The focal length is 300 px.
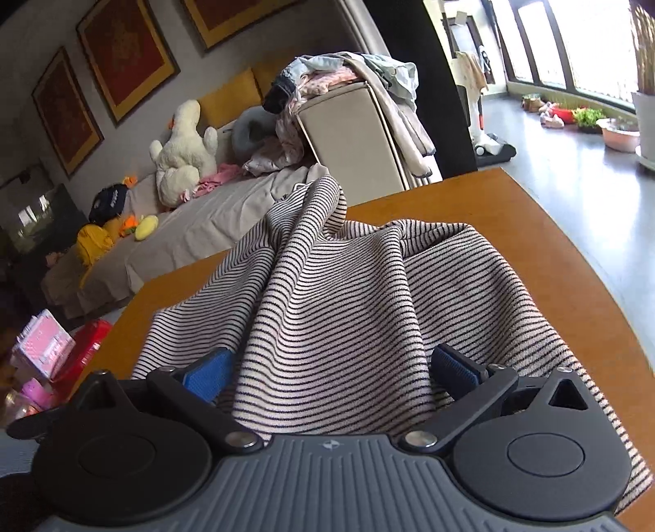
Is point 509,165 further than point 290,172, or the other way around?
point 509,165

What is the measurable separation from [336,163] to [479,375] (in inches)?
35.67

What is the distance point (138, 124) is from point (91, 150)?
615mm

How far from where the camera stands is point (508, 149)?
1441 mm

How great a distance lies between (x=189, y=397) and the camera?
0.233 ft

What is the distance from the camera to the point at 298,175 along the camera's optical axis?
95.4cm

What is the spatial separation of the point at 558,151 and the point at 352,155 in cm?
144.5

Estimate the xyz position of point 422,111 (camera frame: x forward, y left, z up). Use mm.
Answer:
(1184, -409, 751)

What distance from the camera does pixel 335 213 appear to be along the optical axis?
210mm

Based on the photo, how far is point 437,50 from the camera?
1.017m

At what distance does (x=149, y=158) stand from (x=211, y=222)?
1.275m

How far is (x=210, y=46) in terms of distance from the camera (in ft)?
4.329

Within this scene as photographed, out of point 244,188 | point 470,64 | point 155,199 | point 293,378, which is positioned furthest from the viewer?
point 155,199

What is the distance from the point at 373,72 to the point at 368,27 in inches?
13.94

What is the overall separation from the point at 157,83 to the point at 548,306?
2.236 m

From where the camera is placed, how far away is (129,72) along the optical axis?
1387 mm

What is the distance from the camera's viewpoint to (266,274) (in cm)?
19.3

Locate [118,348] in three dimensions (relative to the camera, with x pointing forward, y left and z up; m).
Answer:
(0.332, 0.286, -0.094)

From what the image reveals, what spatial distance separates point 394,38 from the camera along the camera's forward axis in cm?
98.8

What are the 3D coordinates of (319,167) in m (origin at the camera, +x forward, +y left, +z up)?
(0.911, 0.037, 0.348)

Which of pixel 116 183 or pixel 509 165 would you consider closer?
pixel 509 165

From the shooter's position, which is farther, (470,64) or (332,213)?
(470,64)

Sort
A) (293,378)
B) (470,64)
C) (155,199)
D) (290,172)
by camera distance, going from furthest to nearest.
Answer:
(155,199)
(470,64)
(290,172)
(293,378)
